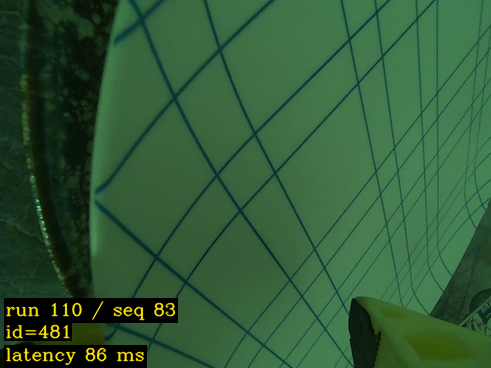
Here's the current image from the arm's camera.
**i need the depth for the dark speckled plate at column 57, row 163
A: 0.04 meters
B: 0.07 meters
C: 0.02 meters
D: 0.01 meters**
B: 0.07 meters

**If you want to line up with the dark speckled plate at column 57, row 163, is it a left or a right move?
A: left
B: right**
A: left

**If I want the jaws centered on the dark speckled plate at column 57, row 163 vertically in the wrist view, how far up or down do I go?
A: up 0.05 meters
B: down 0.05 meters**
A: up 0.05 meters

